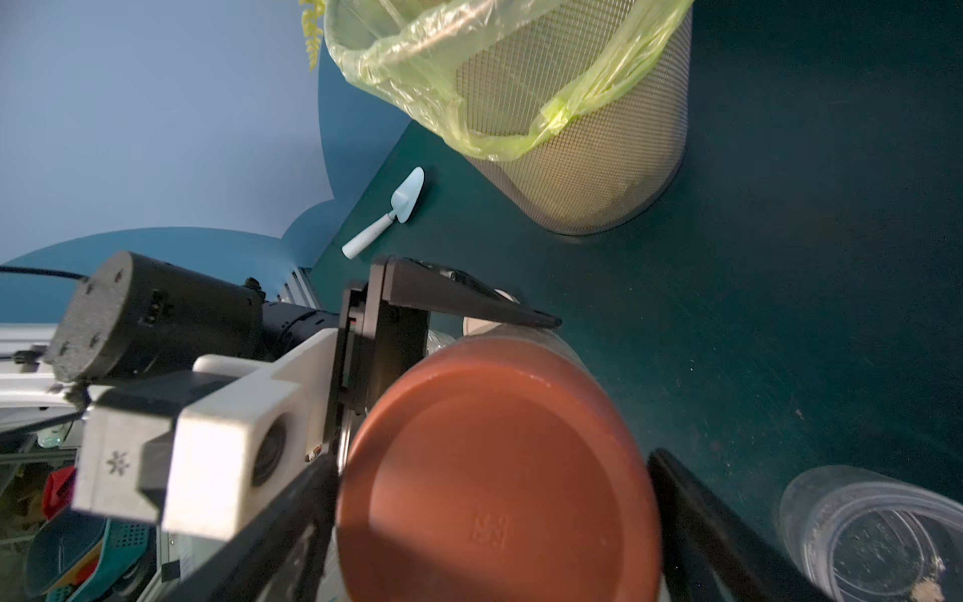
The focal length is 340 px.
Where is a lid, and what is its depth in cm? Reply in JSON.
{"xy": [494, 484], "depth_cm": 7.9}
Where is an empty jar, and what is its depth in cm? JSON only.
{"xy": [875, 531], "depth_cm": 22.6}
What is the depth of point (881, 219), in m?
0.269
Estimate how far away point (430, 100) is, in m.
0.202
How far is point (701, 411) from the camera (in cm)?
29.5
